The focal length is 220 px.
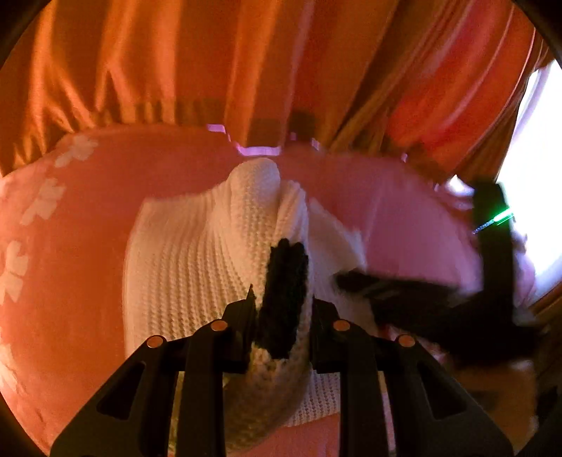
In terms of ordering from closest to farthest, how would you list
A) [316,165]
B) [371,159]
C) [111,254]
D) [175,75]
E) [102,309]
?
[102,309]
[111,254]
[175,75]
[316,165]
[371,159]

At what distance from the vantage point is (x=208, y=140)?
1.338ft

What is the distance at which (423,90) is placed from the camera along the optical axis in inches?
14.51

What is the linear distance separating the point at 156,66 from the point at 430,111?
665 millimetres

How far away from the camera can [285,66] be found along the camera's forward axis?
284 millimetres

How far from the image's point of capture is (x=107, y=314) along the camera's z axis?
0.559 ft

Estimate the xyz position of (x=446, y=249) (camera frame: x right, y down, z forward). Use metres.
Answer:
(0.418, 0.042, 0.419)

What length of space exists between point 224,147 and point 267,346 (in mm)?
412

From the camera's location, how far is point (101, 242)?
0.716 ft

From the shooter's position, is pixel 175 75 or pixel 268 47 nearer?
pixel 268 47

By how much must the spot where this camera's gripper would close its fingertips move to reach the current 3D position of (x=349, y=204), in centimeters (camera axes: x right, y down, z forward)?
(13.4, -8.9, 26.7)

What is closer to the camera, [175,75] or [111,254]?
[111,254]

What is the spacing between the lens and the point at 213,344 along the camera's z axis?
0.068 meters

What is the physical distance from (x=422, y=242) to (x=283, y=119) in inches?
15.36

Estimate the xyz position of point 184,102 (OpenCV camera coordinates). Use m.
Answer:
(-0.196, -0.269, 0.355)

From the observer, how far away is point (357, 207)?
396 millimetres

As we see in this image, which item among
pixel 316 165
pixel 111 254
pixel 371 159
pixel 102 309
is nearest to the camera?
pixel 102 309

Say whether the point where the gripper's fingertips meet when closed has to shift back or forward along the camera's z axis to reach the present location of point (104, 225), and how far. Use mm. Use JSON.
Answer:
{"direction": "forward", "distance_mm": 103}

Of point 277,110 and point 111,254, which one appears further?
point 277,110

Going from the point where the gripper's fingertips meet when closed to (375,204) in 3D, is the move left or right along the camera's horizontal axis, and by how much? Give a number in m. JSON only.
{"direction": "right", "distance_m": 0.204}

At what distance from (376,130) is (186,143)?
473 mm

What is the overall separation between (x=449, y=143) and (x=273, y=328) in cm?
77.0

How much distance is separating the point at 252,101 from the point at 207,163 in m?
0.141

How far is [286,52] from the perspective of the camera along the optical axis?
260 mm

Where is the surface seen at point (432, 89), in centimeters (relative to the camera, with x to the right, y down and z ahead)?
(39.5, -36.9, 35.6)

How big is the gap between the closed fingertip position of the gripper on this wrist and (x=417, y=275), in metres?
0.327

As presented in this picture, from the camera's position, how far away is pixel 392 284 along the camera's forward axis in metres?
0.177
